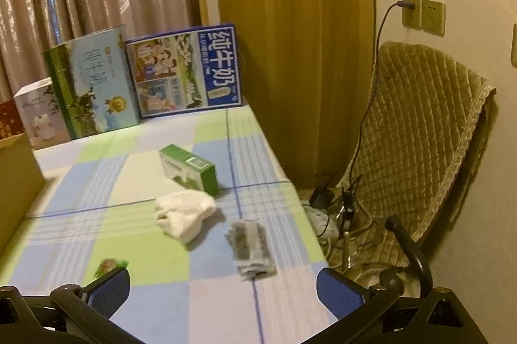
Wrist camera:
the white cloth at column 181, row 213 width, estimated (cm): 6.8
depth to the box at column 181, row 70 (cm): 68.7
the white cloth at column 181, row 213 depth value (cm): 37.9
